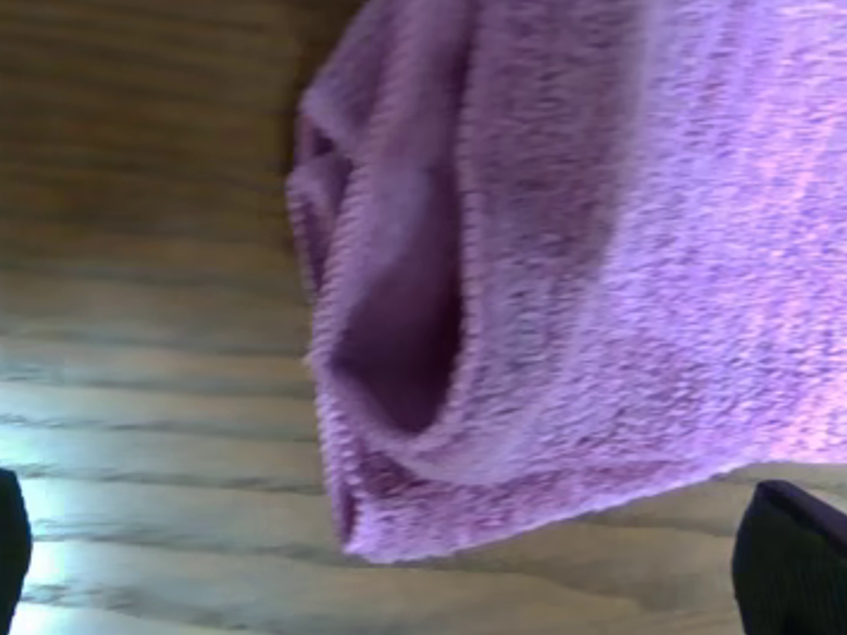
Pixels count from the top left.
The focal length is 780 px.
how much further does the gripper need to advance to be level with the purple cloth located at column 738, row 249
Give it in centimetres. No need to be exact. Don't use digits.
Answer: seven centimetres
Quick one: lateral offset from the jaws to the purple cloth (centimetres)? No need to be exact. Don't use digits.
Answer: right seven centimetres
